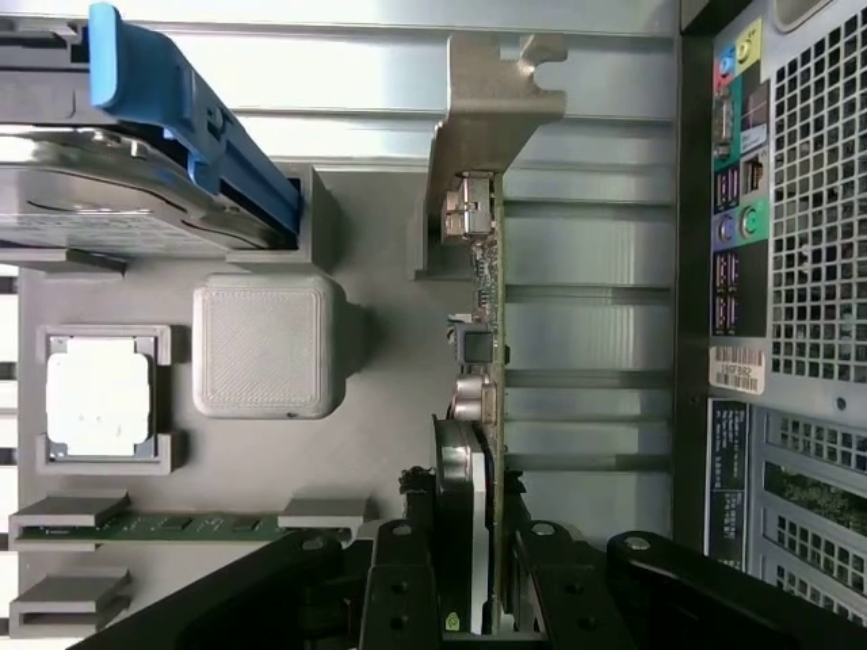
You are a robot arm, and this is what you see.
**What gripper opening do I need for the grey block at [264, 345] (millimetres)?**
~29 millimetres.

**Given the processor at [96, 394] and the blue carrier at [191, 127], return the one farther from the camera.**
The processor.

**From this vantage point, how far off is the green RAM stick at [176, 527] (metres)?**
~0.223 metres.

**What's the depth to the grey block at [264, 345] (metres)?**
~0.103 metres.

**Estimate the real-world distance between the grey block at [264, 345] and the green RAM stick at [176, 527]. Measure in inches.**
~6.4 inches.

